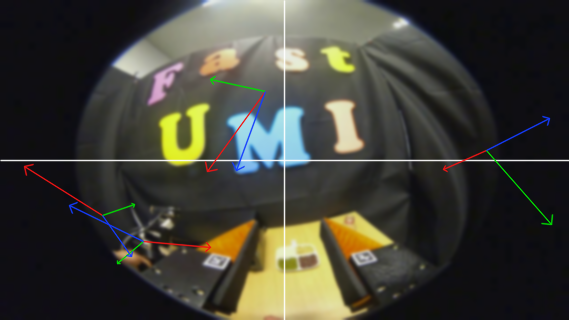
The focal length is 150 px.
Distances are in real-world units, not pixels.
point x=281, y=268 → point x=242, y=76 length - 0.925 m
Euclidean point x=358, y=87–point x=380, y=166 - 0.507 m
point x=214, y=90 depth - 0.534 m
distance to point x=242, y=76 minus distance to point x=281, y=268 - 0.177 m
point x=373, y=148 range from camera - 0.636 m
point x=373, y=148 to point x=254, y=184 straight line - 0.627 m
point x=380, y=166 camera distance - 0.645 m
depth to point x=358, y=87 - 0.590 m
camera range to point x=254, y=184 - 0.618 m
